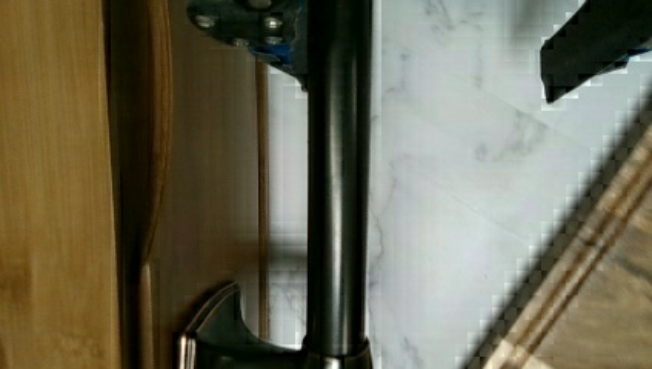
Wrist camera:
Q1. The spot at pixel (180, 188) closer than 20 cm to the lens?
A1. yes

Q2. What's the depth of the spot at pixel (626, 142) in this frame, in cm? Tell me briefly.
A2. The camera sees the spot at pixel (626, 142) at a depth of 20.5 cm.

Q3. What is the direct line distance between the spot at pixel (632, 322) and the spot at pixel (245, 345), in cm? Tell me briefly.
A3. distance from the spot at pixel (632, 322) to the spot at pixel (245, 345) is roughly 16.7 cm

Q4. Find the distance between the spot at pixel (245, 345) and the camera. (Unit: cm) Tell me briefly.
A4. The spot at pixel (245, 345) appears at a camera distance of 18.2 cm.

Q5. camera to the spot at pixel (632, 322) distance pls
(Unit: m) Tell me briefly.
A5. The camera is separated from the spot at pixel (632, 322) by 0.208 m.

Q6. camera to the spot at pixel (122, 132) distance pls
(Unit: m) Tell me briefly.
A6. The distance between the lens and the spot at pixel (122, 132) is 0.125 m.

